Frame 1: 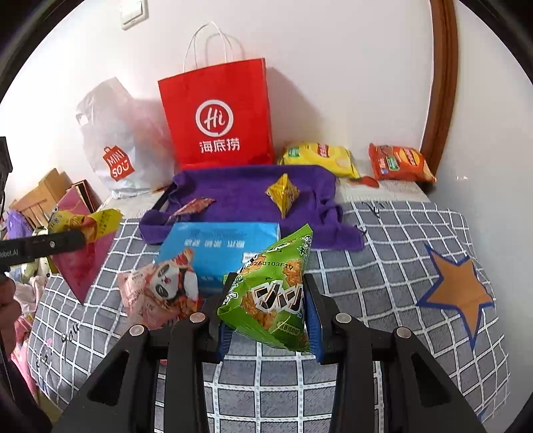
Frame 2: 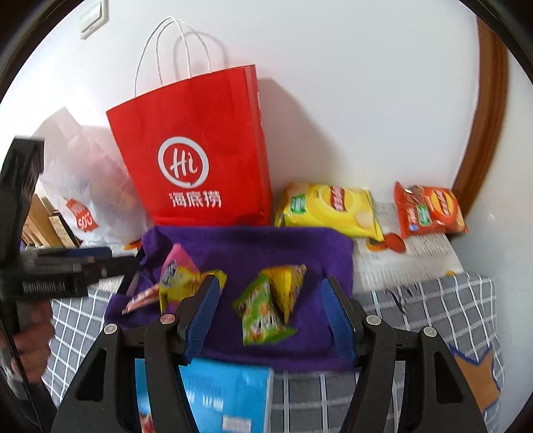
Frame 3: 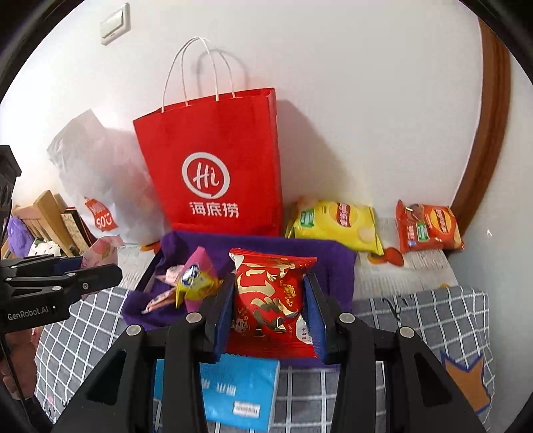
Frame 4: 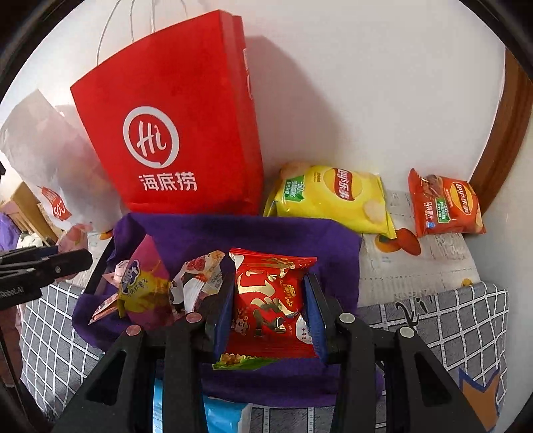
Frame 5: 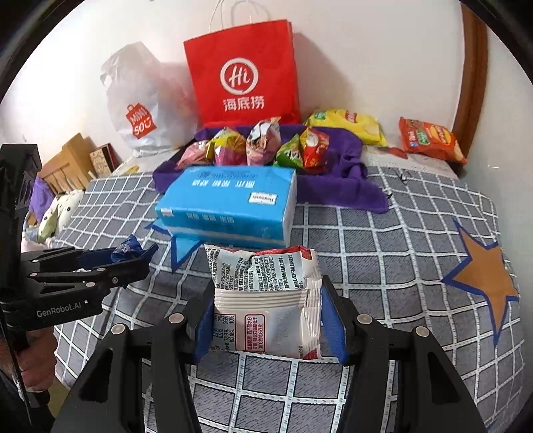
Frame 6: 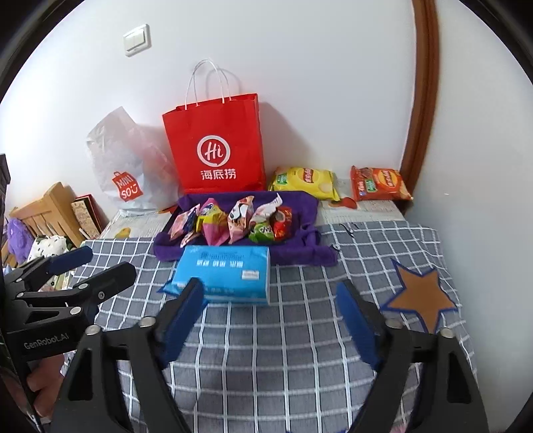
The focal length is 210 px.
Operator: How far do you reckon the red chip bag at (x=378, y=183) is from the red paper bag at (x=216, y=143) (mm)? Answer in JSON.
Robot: {"answer_mm": 455}
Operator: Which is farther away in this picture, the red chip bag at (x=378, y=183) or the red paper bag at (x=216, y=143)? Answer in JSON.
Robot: {"answer": "red chip bag"}
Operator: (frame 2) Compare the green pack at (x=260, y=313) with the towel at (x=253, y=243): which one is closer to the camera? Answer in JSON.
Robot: {"answer": "green pack"}
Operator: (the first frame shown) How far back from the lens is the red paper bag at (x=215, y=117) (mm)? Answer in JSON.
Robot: {"answer_mm": 372}
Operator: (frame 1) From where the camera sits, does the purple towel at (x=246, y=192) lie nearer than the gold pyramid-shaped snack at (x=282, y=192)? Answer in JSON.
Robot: {"answer": false}
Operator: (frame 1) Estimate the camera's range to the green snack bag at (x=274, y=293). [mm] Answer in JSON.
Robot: {"answer_mm": 87}
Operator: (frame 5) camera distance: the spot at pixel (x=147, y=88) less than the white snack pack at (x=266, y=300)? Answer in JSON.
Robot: {"answer": false}
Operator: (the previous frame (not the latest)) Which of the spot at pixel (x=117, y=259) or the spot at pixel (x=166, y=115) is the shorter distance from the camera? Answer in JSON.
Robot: {"answer": "spot at pixel (x=117, y=259)"}
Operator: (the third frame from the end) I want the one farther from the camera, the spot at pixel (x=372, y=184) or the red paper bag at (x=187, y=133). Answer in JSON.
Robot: {"answer": "spot at pixel (x=372, y=184)"}
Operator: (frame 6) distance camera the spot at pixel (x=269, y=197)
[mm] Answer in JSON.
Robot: {"answer_mm": 523}
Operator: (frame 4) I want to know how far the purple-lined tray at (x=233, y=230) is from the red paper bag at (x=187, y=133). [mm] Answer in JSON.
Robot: {"answer_mm": 136}
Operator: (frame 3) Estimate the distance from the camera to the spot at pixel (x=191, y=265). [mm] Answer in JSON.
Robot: {"answer_mm": 277}
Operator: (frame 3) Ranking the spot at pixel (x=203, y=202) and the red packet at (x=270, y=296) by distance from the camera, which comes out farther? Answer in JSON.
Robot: {"answer": "spot at pixel (x=203, y=202)"}
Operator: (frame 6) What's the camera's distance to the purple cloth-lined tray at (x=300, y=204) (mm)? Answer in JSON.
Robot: {"answer_mm": 503}
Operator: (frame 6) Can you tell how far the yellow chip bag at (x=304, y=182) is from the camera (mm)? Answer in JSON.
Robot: {"answer_mm": 540}
